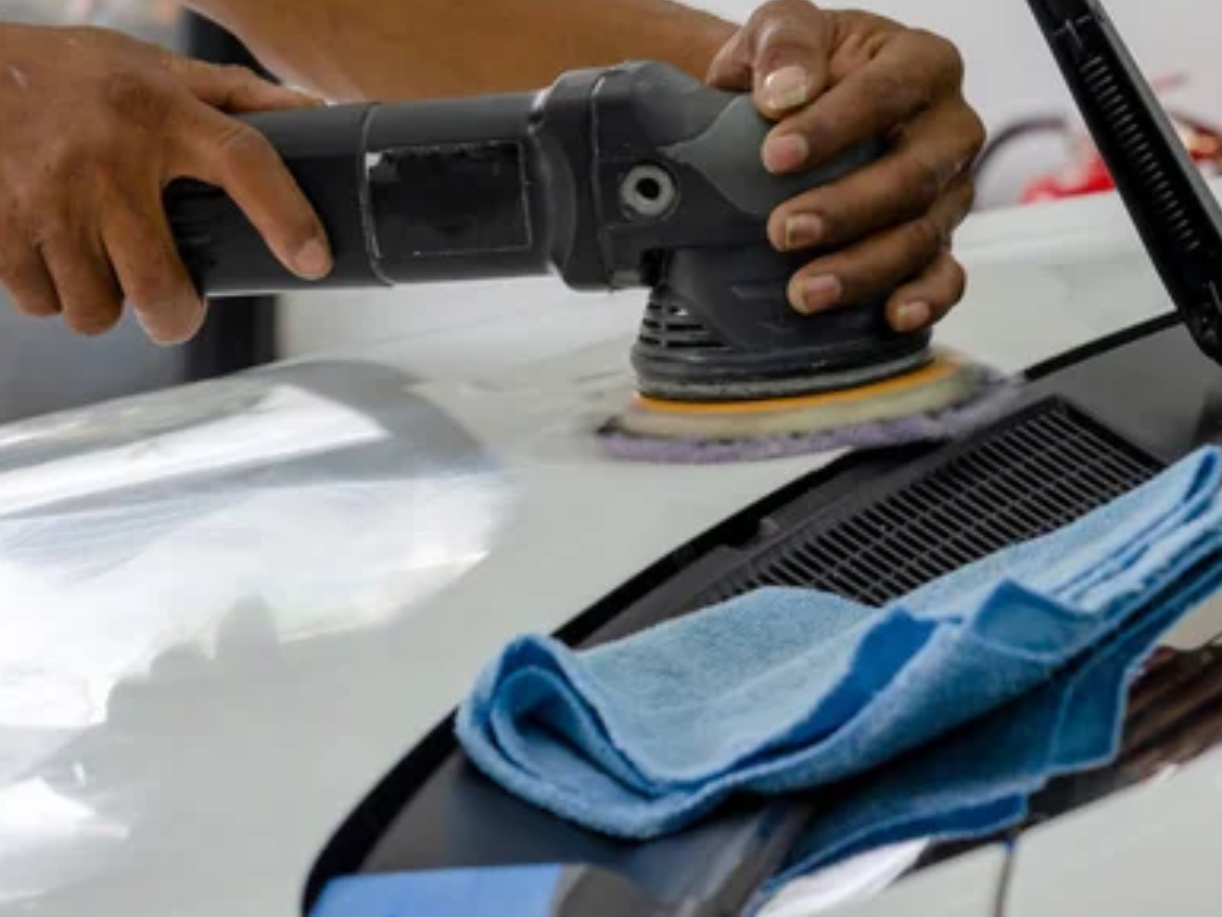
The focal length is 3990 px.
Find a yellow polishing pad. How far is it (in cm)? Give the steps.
Pixel: (806, 409)
Edge pixels: (615, 428), (988, 380)
Size in the image = sqrt((988 - 615)^2 + (428 - 380)^2) = 376 px
True size ≈ 14.3 cm
Depth = focal length * true size / size in the image = 3990 * 14.3 / 376 = 151.7 cm
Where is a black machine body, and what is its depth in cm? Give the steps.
Pixel: (568, 221)
Edge pixels: (179, 183), (924, 335)
Size in the image = sqrt((924 - 179)^2 + (335 - 183)^2) = 760 px
True size ≈ 28.9 cm
Depth = focal length * true size / size in the image = 3990 * 28.9 / 760 = 151.7 cm
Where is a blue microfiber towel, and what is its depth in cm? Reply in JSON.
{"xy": [883, 679], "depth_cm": 118.0}
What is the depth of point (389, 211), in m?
1.522
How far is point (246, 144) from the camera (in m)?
1.532
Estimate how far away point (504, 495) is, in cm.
145.2
